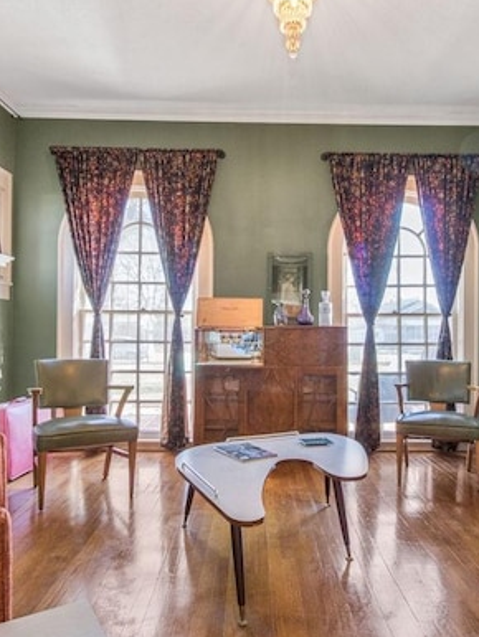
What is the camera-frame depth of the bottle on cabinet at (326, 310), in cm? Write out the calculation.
Edge pixels: (325, 290), (325, 326)
Real size across the line of sight ≈ 31.8 cm
Apparent size = 326 - 290 = 36 px
Focal length ≈ 490 px
Distance from the camera = focal length × real size / apparent size = 490 × 31.8 / 36 = 432.8 cm
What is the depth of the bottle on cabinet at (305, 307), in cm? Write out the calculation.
Edge pixels: (306, 288), (306, 325)
Real size across the line of sight ≈ 31.9 cm
Apparent size = 325 - 288 = 37 px
Distance from the camera = focal length × real size / apparent size = 490 × 31.9 / 37 = 422.5 cm
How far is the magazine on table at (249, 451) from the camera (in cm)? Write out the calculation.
Edge pixels: (220, 453), (271, 451)
Real size across the line of sight ≈ 27.5 cm
Apparent size = √((271 - 220)² + (453 - 451)²) = 51 px
Distance from the camera = focal length × real size / apparent size = 490 × 27.5 / 51 = 264.2 cm
